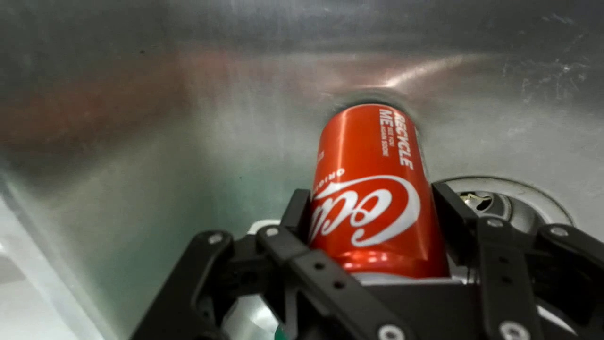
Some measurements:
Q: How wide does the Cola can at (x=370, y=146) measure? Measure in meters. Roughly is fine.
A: Somewhere near 0.05 meters.
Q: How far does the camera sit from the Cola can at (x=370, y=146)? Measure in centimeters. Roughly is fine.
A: That's 15 centimeters.
